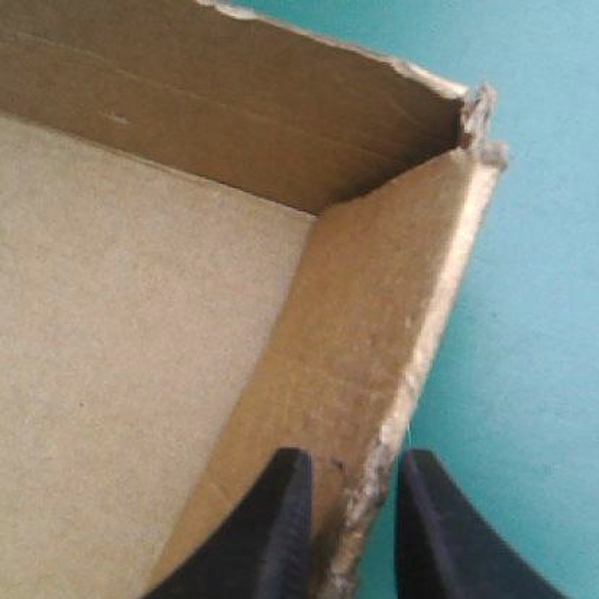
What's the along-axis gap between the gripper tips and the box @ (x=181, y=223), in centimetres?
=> 11.8
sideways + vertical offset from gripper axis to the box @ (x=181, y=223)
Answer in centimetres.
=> left 5.4, then up 2.0
